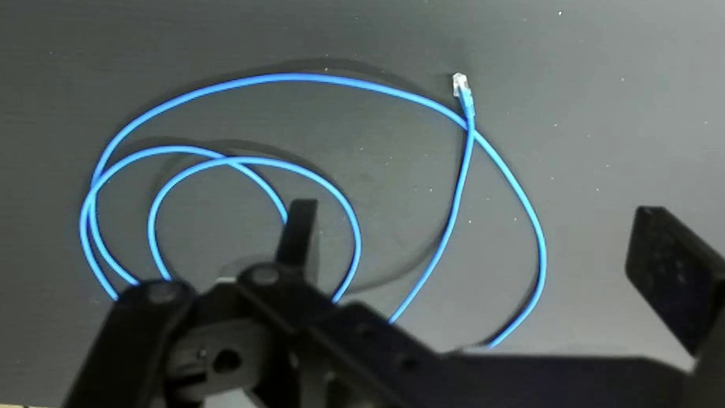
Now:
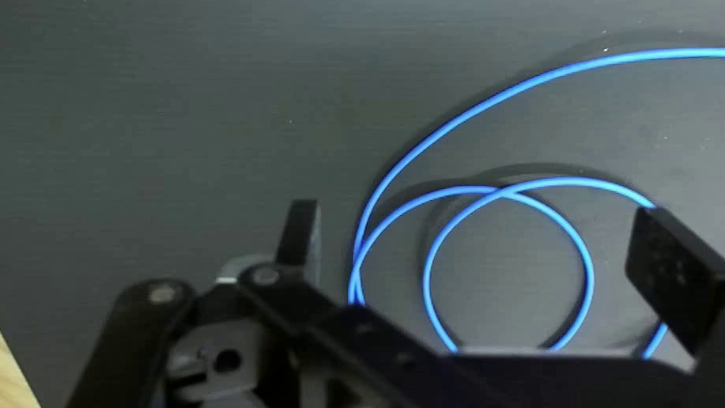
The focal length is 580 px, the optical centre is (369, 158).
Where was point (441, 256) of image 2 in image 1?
[168, 201]
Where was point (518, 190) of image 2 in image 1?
[241, 162]
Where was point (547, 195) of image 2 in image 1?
[264, 171]
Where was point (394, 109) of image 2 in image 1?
[147, 68]
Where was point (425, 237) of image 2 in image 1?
[158, 182]
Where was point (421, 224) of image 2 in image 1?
[156, 170]
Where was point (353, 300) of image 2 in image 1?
[85, 221]
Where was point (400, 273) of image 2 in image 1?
[131, 207]
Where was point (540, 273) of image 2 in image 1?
[250, 232]
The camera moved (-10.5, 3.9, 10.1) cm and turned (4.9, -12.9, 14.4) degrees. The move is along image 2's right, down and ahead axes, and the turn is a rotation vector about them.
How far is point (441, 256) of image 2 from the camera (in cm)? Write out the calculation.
Match in image 1: (168, 201)
Lens distortion: small
Without the rotation = (168, 201) rotated by (-4.9, 12.9, -14.4) degrees = (325, 279)
Parallax in x = 325 - 441 = -116 px
Pixels from centre = 325 - 369 = -44 px
Depth = (focal length * move right - pixels from centre * move ahead) / parallax = (580 * (-10.5) - (-44) * 10.1) / (-116) = (-6090 - (-444.4)) / (-116) = -5645.6 / (-116) = 48.7 cm
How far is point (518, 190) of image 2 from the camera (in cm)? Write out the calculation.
Match in image 1: (241, 162)
Lens distortion: small
Without the rotation = (241, 162) rotated by (-4.9, 12.9, -14.4) degrees = (383, 226)
Parallax in x = 383 - 518 = -135 px
Pixels from centre = 383 - 369 = 14 px
Depth = (focal length * move right - pixels from centre * move ahead) / parallax = (580 * (-10.5) - 14 * 10.1) / (-135) = (-6090 - 141.4) / (-135) = -6231.4 / (-135) = 46.2 cm
